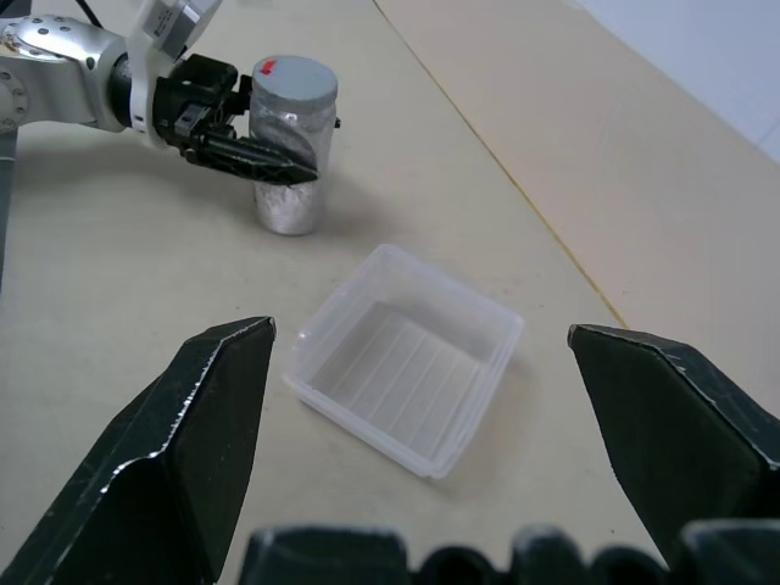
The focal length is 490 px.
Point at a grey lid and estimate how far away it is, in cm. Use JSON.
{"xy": [294, 84], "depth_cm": 28.0}
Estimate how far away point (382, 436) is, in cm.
25.5
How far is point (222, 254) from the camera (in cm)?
31.9
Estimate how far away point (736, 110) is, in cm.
61.5
